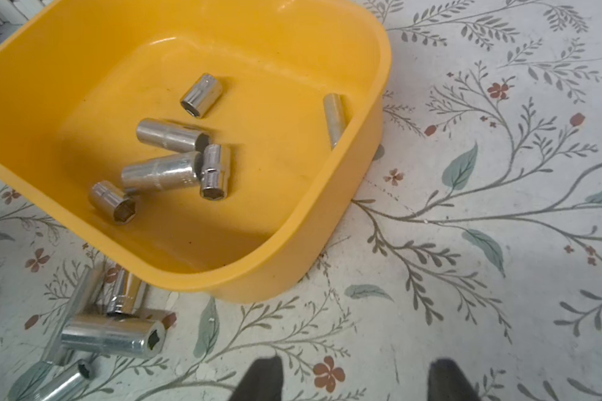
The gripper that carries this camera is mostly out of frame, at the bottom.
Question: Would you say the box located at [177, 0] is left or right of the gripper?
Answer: left

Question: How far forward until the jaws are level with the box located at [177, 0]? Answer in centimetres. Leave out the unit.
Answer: 25.8

